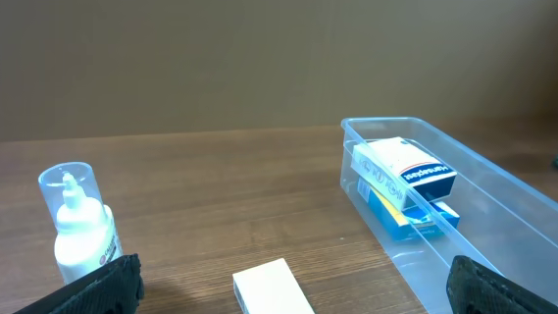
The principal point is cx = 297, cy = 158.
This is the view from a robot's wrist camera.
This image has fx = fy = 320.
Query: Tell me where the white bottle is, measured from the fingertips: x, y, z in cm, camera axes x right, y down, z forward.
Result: -13.7, 2.4, 11.3
